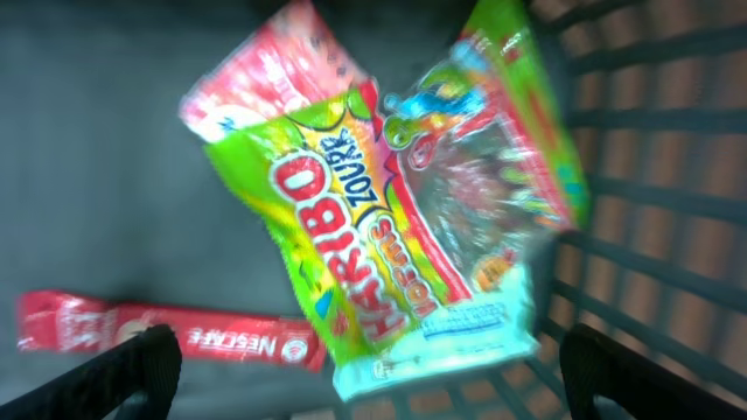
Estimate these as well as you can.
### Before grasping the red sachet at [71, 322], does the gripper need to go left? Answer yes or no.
Yes.

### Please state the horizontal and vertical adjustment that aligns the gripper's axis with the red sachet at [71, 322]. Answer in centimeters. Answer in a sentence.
To center the red sachet at [71, 322] on the tool axis, the gripper moves 15.6 centimeters to the left and 6.5 centimeters down.

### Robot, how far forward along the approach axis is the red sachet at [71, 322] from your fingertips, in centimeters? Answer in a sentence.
Ignoring sideways offset, the red sachet at [71, 322] is ahead of the fingertips along the tool axis by 7.8 centimeters.

